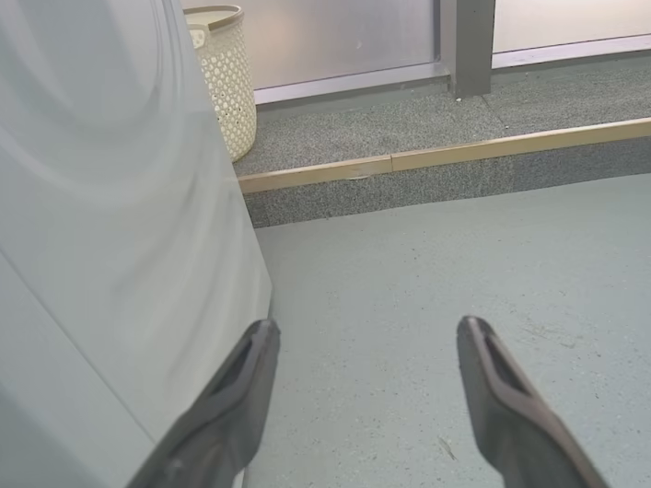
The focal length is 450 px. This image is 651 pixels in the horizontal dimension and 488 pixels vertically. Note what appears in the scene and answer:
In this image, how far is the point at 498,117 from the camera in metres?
0.944

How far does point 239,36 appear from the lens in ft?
2.771

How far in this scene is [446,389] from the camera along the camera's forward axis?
58.8cm

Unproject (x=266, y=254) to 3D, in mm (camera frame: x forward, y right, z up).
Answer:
(898, -115, -22)

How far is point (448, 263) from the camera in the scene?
0.791 m

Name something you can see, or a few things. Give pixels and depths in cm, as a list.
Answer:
- raised step (563, 133): 86.5 cm
- cream perforated hamper (223, 75): 82.5 cm

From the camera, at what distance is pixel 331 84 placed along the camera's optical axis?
1085 mm

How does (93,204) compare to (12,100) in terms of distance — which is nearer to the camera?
(12,100)

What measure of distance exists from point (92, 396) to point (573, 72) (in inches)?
45.42

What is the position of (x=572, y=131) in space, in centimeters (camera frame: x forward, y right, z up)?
(86.3, 48.7, 22.4)

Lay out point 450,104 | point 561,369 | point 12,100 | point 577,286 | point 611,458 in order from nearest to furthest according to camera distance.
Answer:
1. point 12,100
2. point 611,458
3. point 561,369
4. point 577,286
5. point 450,104

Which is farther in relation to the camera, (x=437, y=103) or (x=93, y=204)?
(x=437, y=103)

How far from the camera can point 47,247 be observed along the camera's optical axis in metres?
0.273

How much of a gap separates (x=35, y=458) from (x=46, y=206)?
0.465 feet

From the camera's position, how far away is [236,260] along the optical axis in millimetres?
613

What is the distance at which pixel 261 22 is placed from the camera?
3.386 feet

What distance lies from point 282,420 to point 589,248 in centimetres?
59.3

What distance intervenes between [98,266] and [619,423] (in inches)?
22.72
